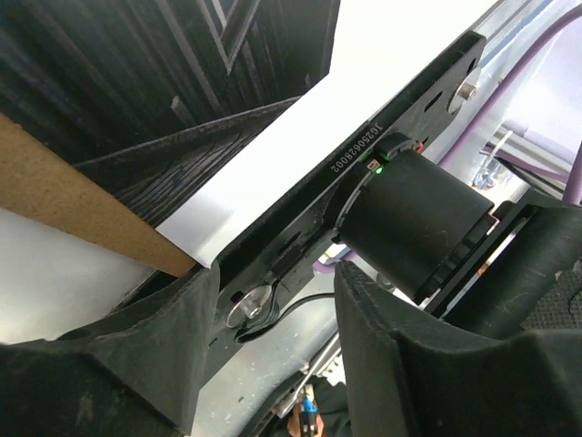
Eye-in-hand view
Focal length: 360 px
I'd like the distance from the camera to the point at (25, 81). Approximately 56 mm
Work out how far the point at (420, 83) is from the camera's viewpoint. Approximately 175 mm
Please report the distance between the lens and the point at (237, 230). Approximately 140 mm
Any idea how far the point at (167, 305) is from the point at (226, 187)? Approximately 42 mm
What's the range from the camera to the point at (167, 305)? Approximately 91 mm
Determine whether the point at (155, 311) is positioned at a distance of less than 48 mm from the camera. Write 1 for yes and 0 for no. 0
How far into the scene is the point at (226, 187), counting from the camera? Approximately 116 mm
